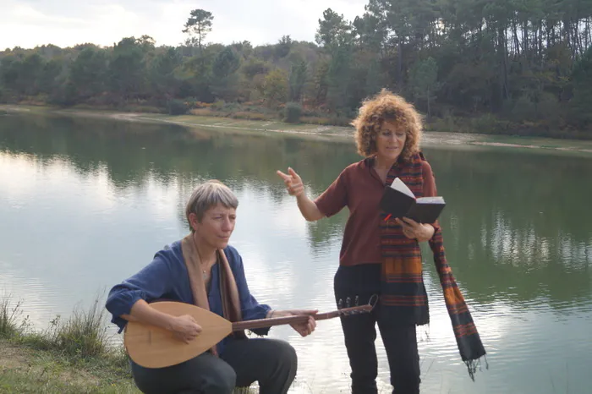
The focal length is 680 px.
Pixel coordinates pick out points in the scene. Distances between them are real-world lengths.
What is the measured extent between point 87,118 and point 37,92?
52.0ft

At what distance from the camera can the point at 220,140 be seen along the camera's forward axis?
3150 cm

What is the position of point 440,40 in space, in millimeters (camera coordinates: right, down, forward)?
(9303, -10122, 43656)

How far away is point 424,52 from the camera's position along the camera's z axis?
4322cm

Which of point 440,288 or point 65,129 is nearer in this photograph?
point 440,288

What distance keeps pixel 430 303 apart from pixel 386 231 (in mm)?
4634

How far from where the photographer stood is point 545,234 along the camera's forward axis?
11852 mm

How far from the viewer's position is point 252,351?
2611mm

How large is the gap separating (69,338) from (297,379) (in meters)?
1.73

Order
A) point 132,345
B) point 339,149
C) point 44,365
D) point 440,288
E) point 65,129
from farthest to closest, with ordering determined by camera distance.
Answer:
point 65,129 > point 339,149 > point 440,288 > point 44,365 > point 132,345

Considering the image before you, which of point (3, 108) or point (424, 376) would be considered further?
point (3, 108)

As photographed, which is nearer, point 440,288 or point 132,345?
point 132,345

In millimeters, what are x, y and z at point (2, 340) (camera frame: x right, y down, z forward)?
(-1934, 943, 4453)

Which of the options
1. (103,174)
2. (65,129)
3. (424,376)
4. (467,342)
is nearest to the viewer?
(467,342)

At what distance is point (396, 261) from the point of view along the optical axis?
9.41 feet

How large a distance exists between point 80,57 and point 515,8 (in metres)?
36.7

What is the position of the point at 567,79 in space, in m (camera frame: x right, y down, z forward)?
(14.60, -6.34, 36.34)

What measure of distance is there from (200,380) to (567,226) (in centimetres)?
1156

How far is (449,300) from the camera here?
288 cm

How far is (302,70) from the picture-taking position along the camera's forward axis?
4762cm

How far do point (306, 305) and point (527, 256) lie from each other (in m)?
4.45

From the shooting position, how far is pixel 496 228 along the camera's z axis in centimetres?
1223

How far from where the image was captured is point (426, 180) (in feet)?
9.72
